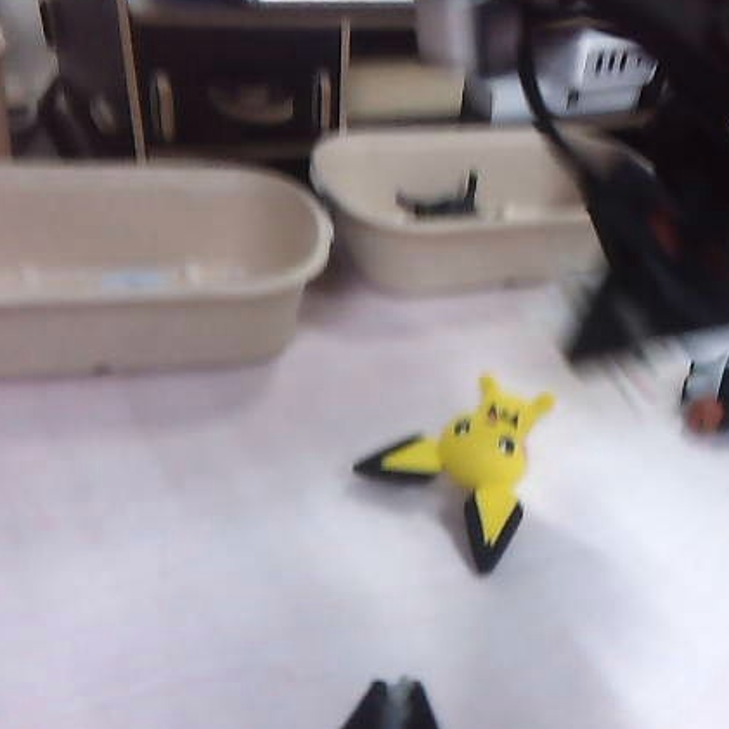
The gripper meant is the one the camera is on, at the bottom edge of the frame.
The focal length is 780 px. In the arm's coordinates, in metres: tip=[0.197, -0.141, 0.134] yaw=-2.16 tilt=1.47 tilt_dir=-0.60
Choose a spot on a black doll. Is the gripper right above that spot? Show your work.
Black doll: pixel (437, 199)
Spot straight below the gripper: below the picture
Gap right in the picture: about -0.009 m
Gap up in the picture: about 0.390 m
Picture right, in the arm's axes = (cos(yaw), sin(yaw)) = (cos(-2.16), sin(-2.16)) = (-0.556, -0.831)
Picture up, in the arm's axes = (-sin(yaw), cos(yaw)) = (0.831, -0.556)
Move = gap right * picture right + gap up * picture up = -0.009 * (-0.556, -0.831) + 0.390 * (0.831, -0.556) = (0.329, -0.209) m
Goal = tip + move = (0.197, -0.141) + (0.329, -0.209) = (0.526, -0.350) m
Distance to move = sqrt(0.329^2 + (-0.209)^2) = 0.390 m
Lined up (within 0.02 m)? 0.390 >= 0.02, so no
